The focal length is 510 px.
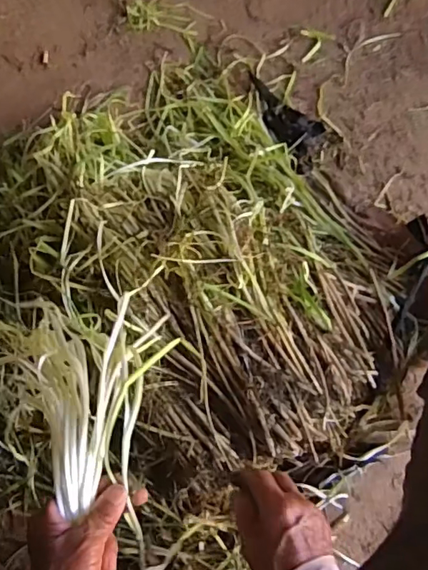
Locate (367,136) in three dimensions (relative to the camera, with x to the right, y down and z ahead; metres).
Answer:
(0.270, -0.261, 0.994)

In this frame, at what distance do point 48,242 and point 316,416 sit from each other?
1.402 feet

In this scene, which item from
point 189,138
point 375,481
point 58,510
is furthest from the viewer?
point 189,138

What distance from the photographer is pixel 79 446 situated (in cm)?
38.9

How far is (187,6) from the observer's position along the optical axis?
1.082 meters

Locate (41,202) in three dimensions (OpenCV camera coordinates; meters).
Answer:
(-0.266, -0.123, 0.776)

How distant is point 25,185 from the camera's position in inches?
31.32

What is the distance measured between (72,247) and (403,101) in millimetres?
693

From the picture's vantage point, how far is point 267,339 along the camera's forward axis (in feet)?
2.180

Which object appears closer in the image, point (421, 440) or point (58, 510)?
point (58, 510)

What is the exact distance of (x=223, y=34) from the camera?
106.3 cm

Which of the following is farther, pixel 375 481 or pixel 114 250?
pixel 375 481

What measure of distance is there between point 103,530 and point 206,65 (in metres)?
0.889

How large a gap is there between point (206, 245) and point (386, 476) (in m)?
0.436

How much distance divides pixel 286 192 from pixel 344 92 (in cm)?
31.8

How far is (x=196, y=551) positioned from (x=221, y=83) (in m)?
0.810

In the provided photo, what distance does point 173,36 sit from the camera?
1.053 metres

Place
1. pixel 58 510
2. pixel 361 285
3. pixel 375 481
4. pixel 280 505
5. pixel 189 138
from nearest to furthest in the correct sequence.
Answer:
pixel 58 510, pixel 280 505, pixel 375 481, pixel 361 285, pixel 189 138

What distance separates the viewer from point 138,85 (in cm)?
100.2

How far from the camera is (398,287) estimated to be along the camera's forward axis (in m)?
0.840

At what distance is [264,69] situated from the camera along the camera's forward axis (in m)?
1.036

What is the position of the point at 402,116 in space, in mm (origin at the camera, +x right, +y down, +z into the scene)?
(337, -300, 1019)

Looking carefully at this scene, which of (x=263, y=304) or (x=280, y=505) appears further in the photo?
(x=263, y=304)
